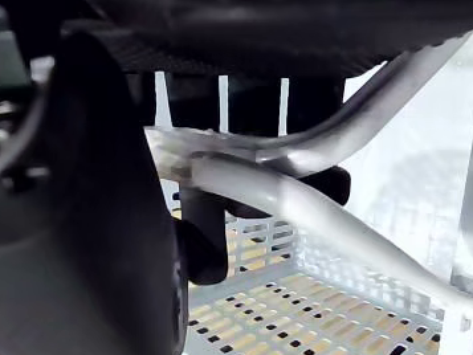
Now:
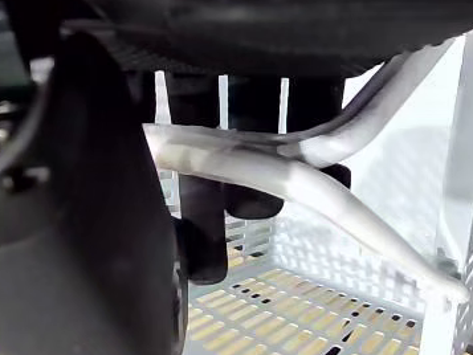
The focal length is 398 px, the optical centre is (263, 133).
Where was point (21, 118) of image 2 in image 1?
on the gripper
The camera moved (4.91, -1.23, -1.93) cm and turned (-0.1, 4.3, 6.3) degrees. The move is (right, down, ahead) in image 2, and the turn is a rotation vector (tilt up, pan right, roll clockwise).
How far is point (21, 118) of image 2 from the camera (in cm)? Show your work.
In image 1: it moves with the camera, so can't triangulate
Depth ≈ 4.6 cm
